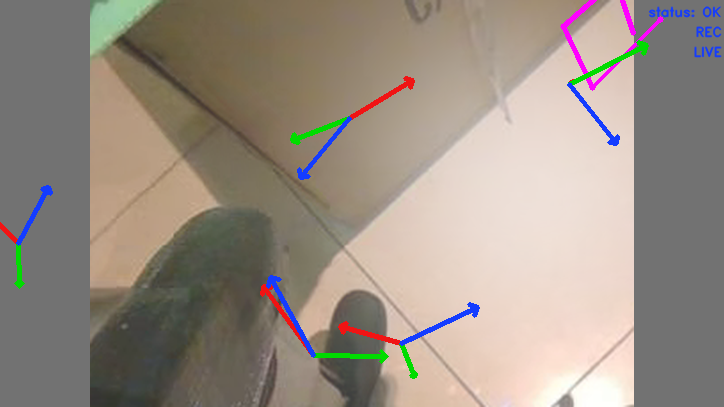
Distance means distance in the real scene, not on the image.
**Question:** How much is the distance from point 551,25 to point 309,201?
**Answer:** Somewhere around 335 mm.

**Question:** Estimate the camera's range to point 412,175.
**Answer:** It's about 797 mm away.

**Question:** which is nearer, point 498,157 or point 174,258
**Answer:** Point 174,258, it seems.

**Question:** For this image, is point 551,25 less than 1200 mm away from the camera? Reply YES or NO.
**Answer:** YES

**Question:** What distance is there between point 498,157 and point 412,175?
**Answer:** The distance is about 98 mm.

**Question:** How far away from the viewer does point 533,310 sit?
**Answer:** About 720 mm from the camera.

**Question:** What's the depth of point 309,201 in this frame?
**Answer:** 831 mm, roughly.

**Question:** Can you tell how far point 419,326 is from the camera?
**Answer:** Close to 755 mm.

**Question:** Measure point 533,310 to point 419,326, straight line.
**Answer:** Close to 123 mm.

